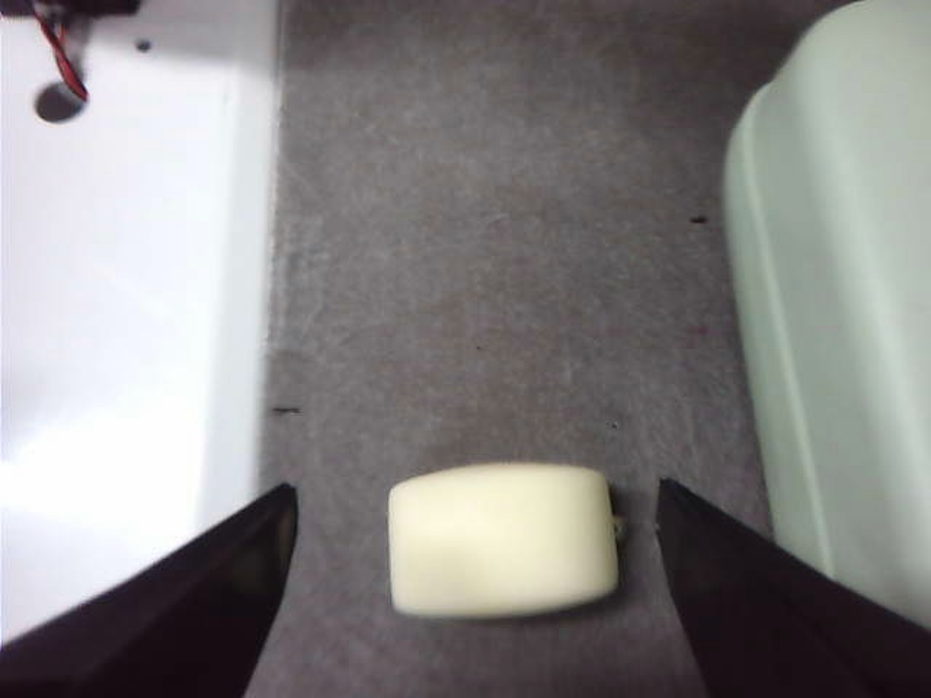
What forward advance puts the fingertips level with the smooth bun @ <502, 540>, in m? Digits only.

0.030

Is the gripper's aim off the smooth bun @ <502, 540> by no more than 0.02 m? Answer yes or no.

No.

